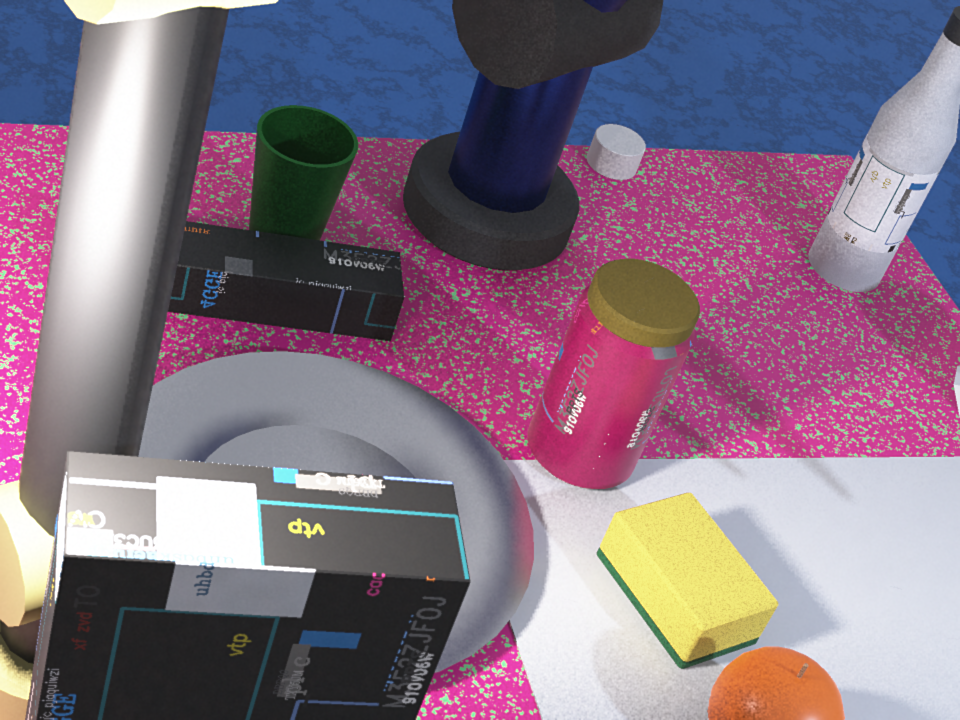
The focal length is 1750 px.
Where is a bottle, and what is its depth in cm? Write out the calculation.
Position in the image: (892, 172)
Opposite edges: (869, 132), (941, 167)
Apparent size = √((941 − 869)² + (167 − 132)²) = 80 px
True size ≈ 5.8 cm
Distance from the camera = focal length × true size ÷ apparent size = 1750 × 5.8 ÷ 80 = 126.9 cm
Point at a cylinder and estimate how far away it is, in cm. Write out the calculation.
Position in the image: (616, 151)
Opposite edges: (592, 142), (640, 161)
Apparent size = √((640 − 592)² + (161 − 142)²) = 52 px
True size ≈ 4.1 cm
Distance from the camera = focal length × true size ÷ apparent size = 1750 × 4.1 ÷ 52 = 138.0 cm
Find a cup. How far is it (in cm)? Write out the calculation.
Position in the image: (293, 183)
Opposite edges: (293, 236), (311, 107)
Apparent size = √((311 − 293)² + (236 − 107)²) = 130 px
True size ≈ 8.8 cm
Distance from the camera = focal length × true size ÷ apparent size = 1750 × 8.8 ÷ 130 = 118.5 cm
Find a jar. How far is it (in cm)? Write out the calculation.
Position in the image: (613, 373)
Opposite edges: (570, 484), (658, 265)
Apparent size = √((658 − 570)² + (484 − 265)²) = 236 px
True size ≈ 14.9 cm
Distance from the camera = focal length × true size ÷ apparent size = 1750 × 14.9 ÷ 236 = 110.5 cm
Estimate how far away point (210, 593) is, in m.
0.711
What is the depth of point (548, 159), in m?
1.228
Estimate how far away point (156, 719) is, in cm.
76.5
